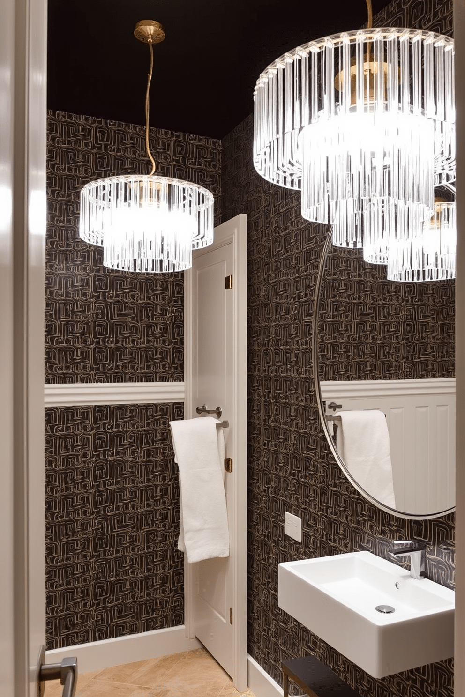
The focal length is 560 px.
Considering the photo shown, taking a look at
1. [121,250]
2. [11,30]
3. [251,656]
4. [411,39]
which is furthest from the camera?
[251,656]

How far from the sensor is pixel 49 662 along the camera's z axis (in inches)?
111

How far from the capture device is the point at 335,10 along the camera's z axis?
80.8 inches

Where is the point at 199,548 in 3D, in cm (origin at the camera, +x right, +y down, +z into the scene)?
(-16, 101, 281)

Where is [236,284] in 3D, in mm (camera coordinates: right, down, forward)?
(18, -324, 2816)

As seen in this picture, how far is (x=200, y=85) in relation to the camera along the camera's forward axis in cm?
259

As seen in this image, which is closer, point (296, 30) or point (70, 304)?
point (296, 30)

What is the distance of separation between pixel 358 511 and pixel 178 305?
5.22ft

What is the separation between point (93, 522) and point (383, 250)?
2.07 meters

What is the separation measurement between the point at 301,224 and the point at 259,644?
199 cm

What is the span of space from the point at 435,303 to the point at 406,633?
3.06ft

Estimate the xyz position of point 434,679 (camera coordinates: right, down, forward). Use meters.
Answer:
(0.61, 1.00, 1.69)

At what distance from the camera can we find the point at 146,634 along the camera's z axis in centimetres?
302

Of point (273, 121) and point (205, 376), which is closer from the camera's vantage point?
point (273, 121)

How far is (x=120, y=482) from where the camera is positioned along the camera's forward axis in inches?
118

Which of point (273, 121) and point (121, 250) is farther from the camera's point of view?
point (121, 250)

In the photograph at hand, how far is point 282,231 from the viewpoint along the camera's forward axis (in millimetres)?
2561

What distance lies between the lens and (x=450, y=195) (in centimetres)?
161

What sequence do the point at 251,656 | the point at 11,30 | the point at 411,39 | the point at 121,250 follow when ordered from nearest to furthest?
the point at 11,30, the point at 411,39, the point at 121,250, the point at 251,656

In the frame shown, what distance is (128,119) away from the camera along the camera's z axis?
2980 mm

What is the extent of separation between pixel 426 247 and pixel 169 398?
1815mm

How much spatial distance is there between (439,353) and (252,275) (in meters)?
1.34

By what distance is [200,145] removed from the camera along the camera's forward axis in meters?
3.19
